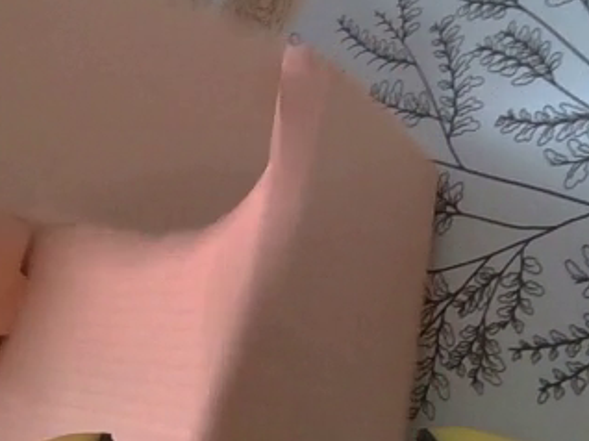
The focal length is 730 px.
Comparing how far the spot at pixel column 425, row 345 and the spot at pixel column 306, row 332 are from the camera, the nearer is the spot at pixel column 306, row 332.
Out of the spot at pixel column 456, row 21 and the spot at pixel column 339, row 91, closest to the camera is the spot at pixel column 339, row 91.
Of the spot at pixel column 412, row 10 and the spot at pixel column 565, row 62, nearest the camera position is the spot at pixel column 565, row 62.
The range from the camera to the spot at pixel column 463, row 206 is thirteen centimetres.
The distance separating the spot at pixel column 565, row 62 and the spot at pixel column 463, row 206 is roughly three centimetres.
